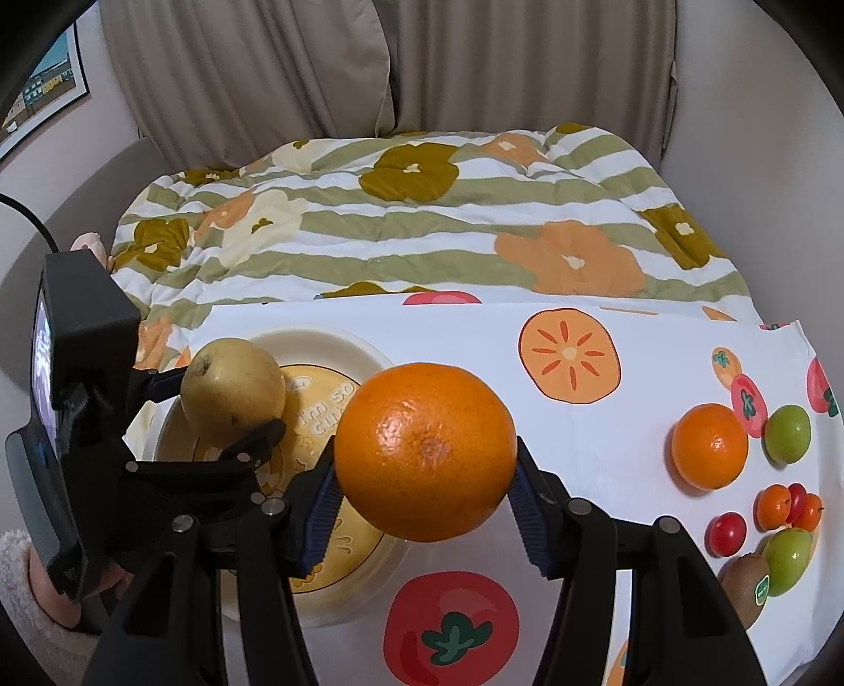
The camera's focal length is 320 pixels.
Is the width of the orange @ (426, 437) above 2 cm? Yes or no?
Yes
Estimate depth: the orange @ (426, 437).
8.5 cm
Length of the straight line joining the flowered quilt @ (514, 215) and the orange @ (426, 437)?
61.9 cm
